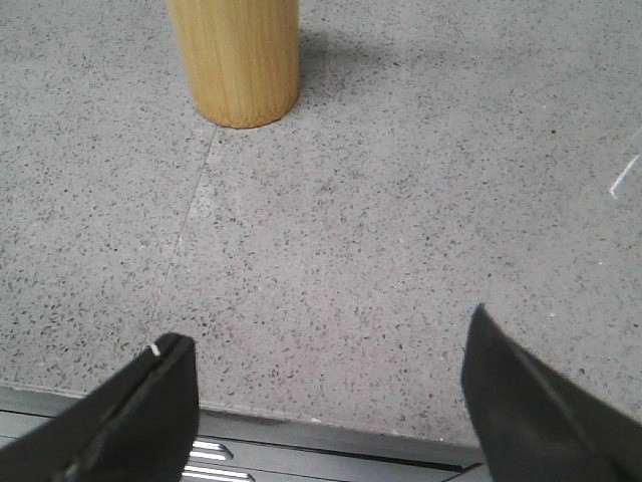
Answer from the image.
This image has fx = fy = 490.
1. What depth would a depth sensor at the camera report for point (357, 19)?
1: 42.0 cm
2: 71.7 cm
1
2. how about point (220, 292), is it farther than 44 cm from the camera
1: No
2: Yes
1
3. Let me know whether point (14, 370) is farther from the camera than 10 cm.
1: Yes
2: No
1
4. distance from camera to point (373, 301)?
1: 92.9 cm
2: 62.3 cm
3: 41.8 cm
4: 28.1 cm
4
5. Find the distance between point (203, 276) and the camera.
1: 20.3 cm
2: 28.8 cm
2
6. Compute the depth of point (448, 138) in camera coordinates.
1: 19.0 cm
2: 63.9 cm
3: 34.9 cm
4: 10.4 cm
3
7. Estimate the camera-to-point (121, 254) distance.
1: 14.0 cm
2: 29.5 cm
2
